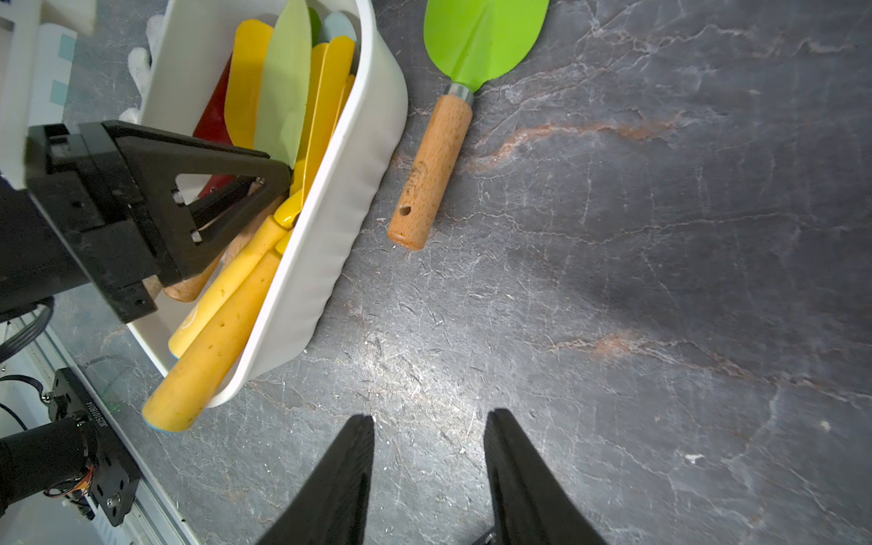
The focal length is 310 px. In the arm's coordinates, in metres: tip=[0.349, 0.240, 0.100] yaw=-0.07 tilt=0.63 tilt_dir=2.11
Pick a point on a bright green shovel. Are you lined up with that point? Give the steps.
Bright green shovel: pixel (479, 35)
Going straight down, the gripper lands at: (491, 364)
Error right in the picture ≈ -0.003 m
Error up in the picture ≈ 0.177 m
Picture right, in the arm's axes = (cos(yaw), sin(yaw)) = (cos(-0.07), sin(-0.07)) = (0.998, -0.070)
Picture up, in the arm's axes = (-sin(yaw), cos(yaw)) = (0.070, 0.998)
Move = error right × picture right + error up × picture up = -0.003 × (0.998, -0.070) + 0.177 × (0.070, 0.998) = (0.009, 0.177) m
Target = tip + move = (0.349, 0.240) + (0.009, 0.177) = (0.358, 0.417) m
Length of the move = √(0.009² + 0.177²) = 0.177 m
Lined up (within 0.02 m)? 0.177 ≥ 0.02, so no
